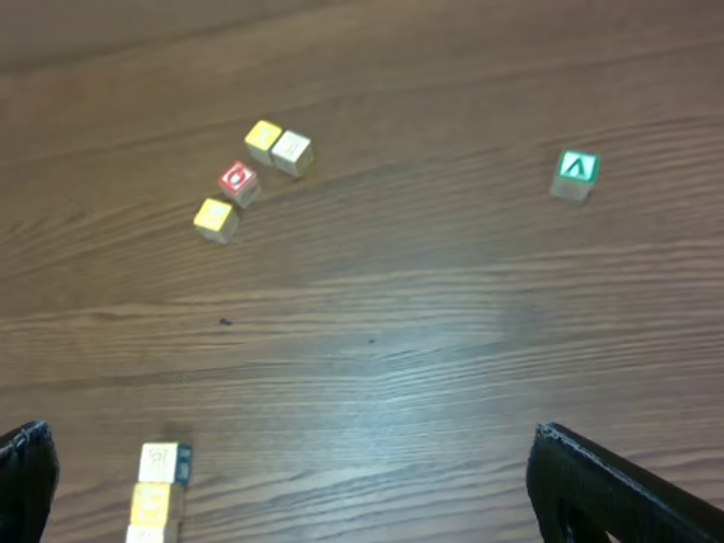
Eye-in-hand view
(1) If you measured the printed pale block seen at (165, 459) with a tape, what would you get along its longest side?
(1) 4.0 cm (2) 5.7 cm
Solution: (1)
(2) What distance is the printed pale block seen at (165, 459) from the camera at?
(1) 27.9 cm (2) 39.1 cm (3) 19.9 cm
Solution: (2)
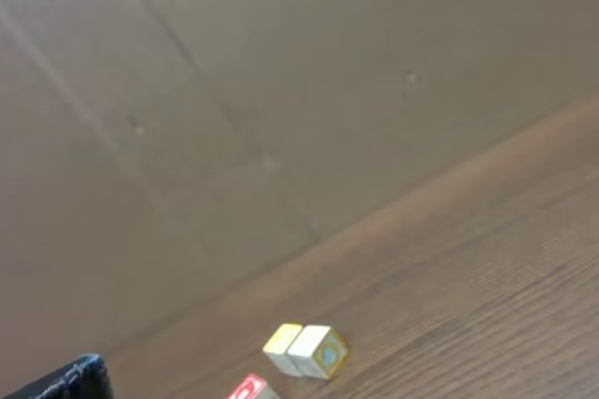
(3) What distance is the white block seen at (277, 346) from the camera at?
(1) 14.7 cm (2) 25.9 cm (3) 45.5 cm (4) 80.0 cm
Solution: (3)
